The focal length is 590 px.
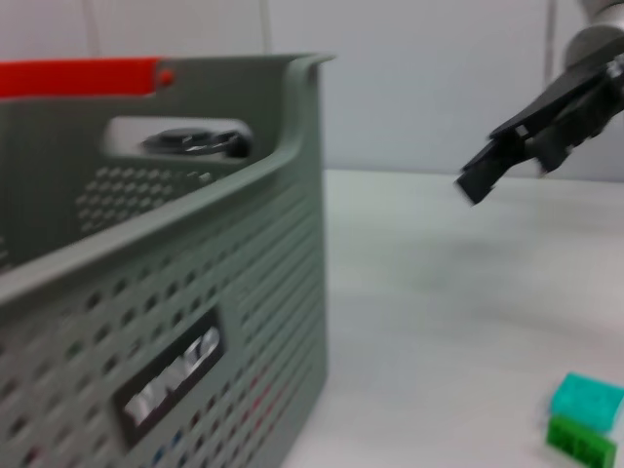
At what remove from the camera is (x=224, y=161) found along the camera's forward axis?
380 millimetres

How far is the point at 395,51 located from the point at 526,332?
0.52 metres

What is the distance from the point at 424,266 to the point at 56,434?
0.41m

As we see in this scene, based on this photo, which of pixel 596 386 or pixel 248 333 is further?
pixel 596 386

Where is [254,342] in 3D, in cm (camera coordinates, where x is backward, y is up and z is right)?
(-24.3, -4.3, -2.1)

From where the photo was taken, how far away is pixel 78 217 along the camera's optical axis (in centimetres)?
42.4

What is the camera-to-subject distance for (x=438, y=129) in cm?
82.8

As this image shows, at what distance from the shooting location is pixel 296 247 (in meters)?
0.28

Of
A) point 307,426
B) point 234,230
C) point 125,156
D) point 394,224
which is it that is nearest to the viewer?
point 234,230

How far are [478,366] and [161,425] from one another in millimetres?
241

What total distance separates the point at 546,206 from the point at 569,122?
1.260ft

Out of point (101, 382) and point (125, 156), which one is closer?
point (101, 382)

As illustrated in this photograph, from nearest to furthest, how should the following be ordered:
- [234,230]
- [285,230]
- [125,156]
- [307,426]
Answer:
[234,230]
[285,230]
[307,426]
[125,156]

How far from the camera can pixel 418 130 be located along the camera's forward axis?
2.755 ft

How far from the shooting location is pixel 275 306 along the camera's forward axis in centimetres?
26.1

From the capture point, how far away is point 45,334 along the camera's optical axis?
0.15m

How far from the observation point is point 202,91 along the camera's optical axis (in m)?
0.36

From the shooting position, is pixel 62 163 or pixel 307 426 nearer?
pixel 307 426

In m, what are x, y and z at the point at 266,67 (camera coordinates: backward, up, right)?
(-0.335, 0.096, -0.022)

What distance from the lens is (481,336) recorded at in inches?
16.07

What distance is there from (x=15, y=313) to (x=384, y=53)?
759 millimetres

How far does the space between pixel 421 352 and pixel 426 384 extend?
0.04m

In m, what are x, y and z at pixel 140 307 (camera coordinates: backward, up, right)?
(-0.176, -0.021, -0.049)
